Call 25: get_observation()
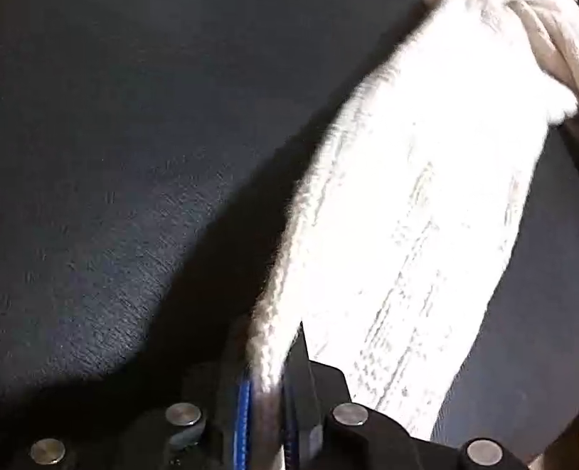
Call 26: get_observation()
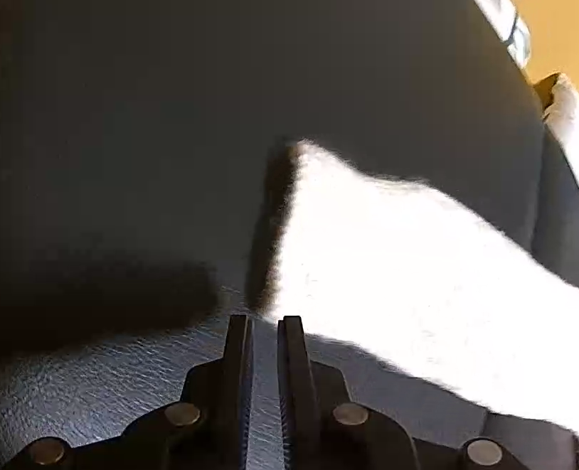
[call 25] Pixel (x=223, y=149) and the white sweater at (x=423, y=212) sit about 84 mm from each other.
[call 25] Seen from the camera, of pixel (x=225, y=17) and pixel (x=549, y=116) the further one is pixel (x=549, y=116).
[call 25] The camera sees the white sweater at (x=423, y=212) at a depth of 174 mm.
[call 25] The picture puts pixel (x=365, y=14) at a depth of 227 mm.
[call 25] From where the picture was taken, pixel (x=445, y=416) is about 175 mm away.
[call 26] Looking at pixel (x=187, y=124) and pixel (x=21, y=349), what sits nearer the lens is pixel (x=21, y=349).
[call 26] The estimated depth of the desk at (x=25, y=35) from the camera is 129 mm.
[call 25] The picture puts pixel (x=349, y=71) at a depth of 206 mm.
